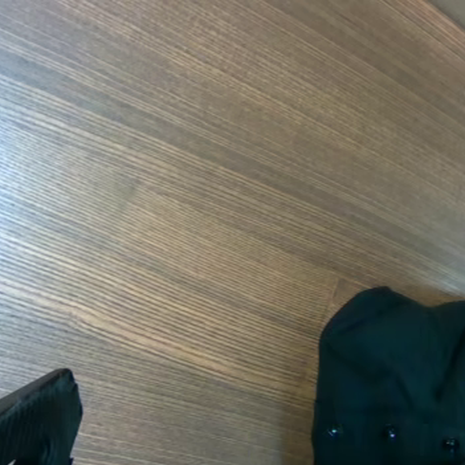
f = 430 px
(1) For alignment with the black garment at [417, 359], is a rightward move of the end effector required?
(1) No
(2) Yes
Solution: 2
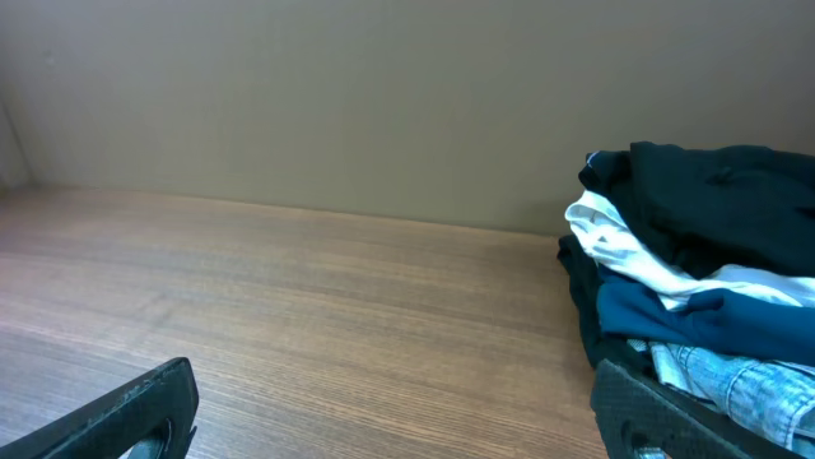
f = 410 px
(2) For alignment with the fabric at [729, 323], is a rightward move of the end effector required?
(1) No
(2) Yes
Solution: 2
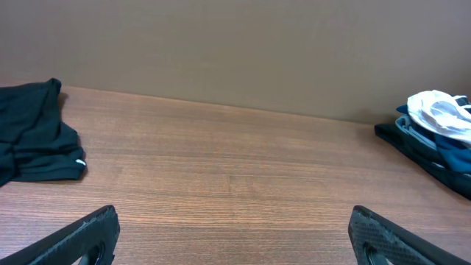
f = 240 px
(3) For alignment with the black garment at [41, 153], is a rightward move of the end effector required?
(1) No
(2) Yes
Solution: 1
